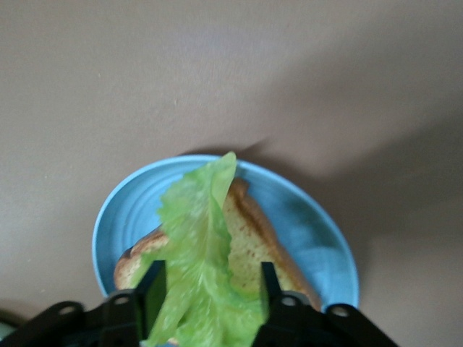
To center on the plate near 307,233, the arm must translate right.
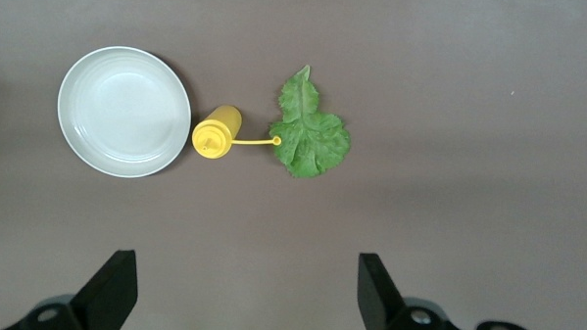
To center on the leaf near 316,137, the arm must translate right.
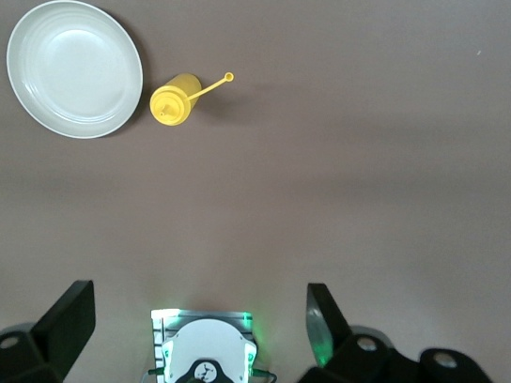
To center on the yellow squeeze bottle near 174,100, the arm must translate left.
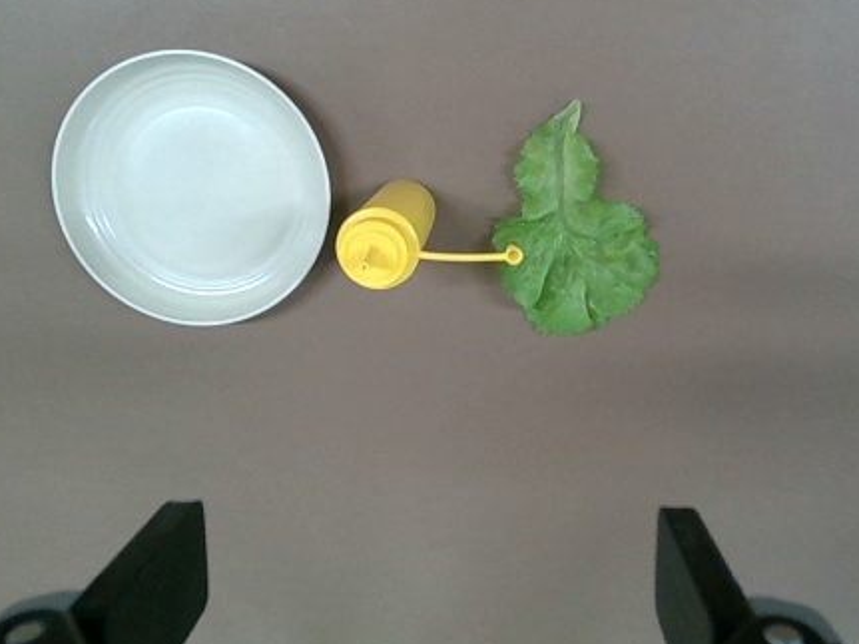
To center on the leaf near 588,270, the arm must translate right.
